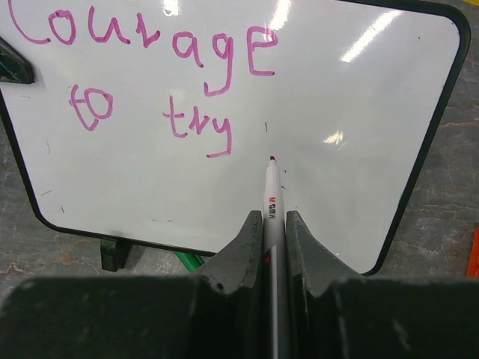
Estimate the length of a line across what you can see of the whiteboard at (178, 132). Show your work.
Actual size ≈ 30.3 cm
Endpoints: (7, 130), (430, 137)
Size in the image = √((430 - 7)² + (137 - 130)²) = 423 px
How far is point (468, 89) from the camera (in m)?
0.370
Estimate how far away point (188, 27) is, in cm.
19.2
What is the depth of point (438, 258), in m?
0.306
